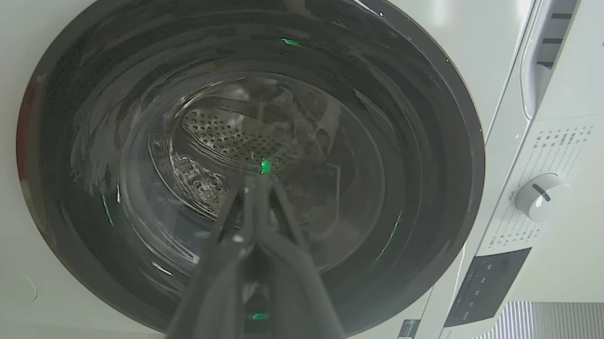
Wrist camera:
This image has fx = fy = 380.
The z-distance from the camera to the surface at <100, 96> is 13.9 in.
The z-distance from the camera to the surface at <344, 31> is 13.0 in.
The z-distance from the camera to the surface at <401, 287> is 19.0 in.
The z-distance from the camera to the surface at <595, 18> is 14.4 in.
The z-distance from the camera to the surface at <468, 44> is 14.3 in.
